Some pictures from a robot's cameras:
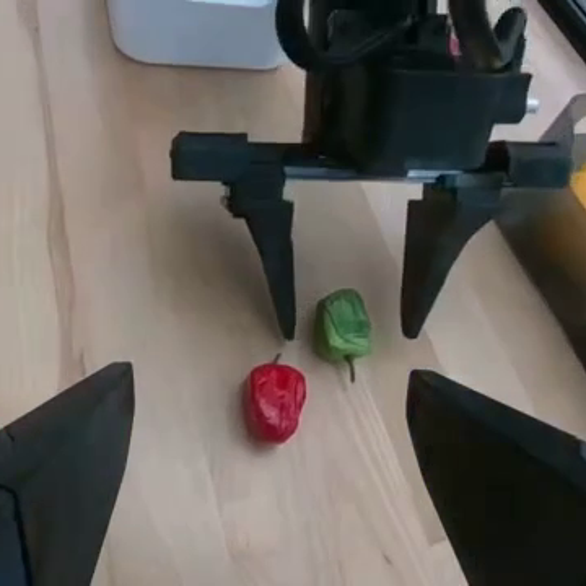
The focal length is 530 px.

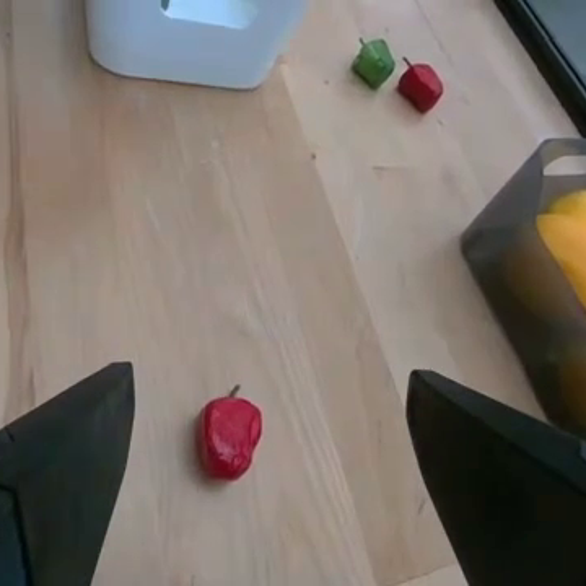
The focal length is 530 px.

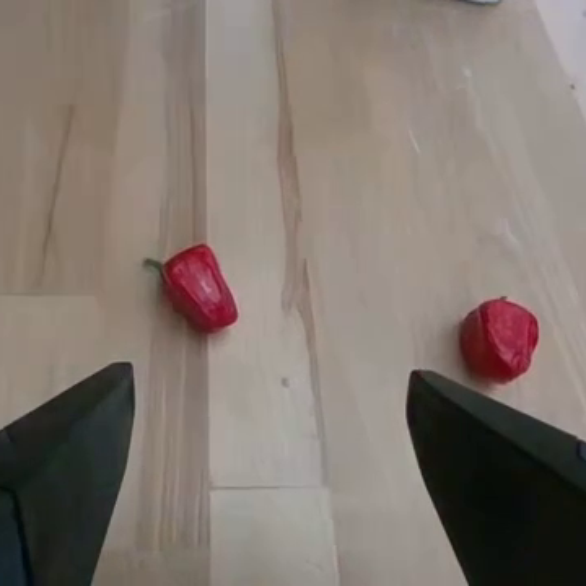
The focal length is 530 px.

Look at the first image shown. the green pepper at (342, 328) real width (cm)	2.8
